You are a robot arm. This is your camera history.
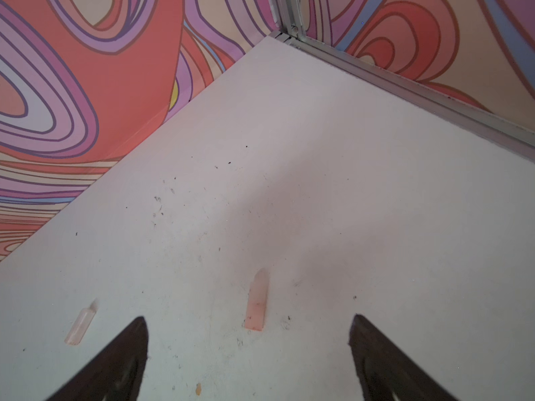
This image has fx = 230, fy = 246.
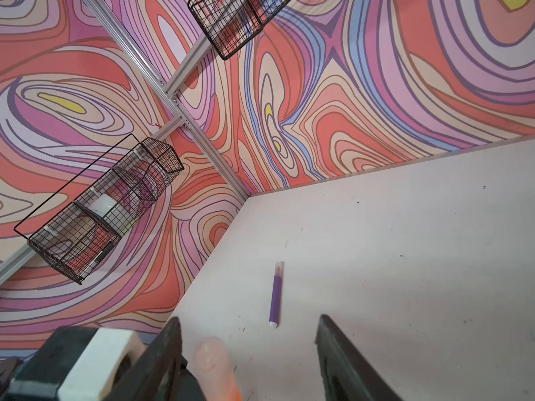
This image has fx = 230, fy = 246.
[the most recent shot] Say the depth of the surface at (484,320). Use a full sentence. By my estimate, the surface at (484,320) is 0.272 m from the camera.
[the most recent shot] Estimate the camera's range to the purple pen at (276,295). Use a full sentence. The distance between the lens and the purple pen at (276,295) is 0.447 m.
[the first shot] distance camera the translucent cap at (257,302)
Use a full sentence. The translucent cap at (257,302) lies at roughly 0.205 m from the camera.
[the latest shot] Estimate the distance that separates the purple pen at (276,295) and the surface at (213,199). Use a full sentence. The straight-line distance between the purple pen at (276,295) and the surface at (213,199) is 0.487 m.
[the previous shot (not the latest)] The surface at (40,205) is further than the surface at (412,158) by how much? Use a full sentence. Depth-wise, the surface at (40,205) exceeds the surface at (412,158) by 0.191 m.
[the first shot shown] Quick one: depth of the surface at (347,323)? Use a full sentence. The distance from the camera to the surface at (347,323) is 0.179 m.
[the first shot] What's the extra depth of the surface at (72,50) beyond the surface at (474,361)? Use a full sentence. Seen from the camera, the surface at (72,50) lies further off than the surface at (474,361) by about 0.160 m.
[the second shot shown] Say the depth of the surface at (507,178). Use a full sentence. From the lens, the surface at (507,178) is about 0.371 m away.
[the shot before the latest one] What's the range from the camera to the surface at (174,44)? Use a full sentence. From where the picture was taken, the surface at (174,44) is about 0.375 m away.
